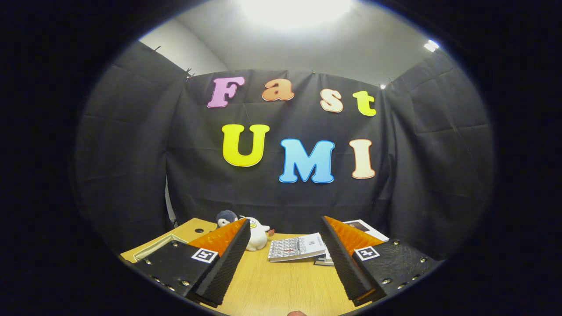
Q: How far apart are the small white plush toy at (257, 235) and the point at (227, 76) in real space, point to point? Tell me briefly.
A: Looks like 127.6 cm.
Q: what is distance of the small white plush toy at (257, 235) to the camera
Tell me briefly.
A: 56.3 cm or so.
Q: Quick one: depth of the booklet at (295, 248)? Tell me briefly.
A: Roughly 51.8 cm.
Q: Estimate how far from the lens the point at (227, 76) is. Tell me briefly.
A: Somewhere near 89.5 cm.
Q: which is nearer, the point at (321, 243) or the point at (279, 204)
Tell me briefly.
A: The point at (321, 243), I think.
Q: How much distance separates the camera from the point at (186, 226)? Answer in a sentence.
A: That's 66.7 cm.
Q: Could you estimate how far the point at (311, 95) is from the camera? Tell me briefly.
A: Maybe 90.7 cm.
